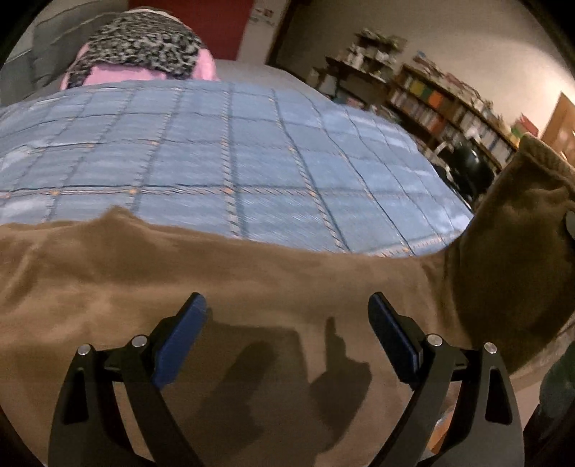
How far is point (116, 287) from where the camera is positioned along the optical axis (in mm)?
142

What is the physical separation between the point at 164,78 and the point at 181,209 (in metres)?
0.813

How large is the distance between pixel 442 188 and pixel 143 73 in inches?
46.93

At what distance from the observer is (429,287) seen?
0.221m

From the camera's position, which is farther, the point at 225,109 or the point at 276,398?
the point at 225,109

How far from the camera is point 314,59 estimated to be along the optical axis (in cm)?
289.0

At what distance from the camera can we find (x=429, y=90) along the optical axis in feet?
5.167

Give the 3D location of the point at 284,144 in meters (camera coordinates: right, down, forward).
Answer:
(0.000, -0.186, 0.418)

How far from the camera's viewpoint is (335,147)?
0.483 meters

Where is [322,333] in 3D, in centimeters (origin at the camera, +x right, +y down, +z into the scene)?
(2.9, 7.5, 15.7)

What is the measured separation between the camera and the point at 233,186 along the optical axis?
0.289m

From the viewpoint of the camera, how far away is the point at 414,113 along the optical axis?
1833 millimetres

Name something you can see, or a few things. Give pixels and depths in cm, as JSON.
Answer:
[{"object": "black chair", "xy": [467, 172], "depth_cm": 118.7}, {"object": "brown fleece pants", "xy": [251, 287], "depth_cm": 17.1}, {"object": "blue checked bedspread", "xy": [251, 161], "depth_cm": 34.1}]

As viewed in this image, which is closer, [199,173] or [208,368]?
[208,368]

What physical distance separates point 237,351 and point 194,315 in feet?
0.192

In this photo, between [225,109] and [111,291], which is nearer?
[111,291]

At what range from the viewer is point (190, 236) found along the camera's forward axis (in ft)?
0.589

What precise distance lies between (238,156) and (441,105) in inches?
93.09
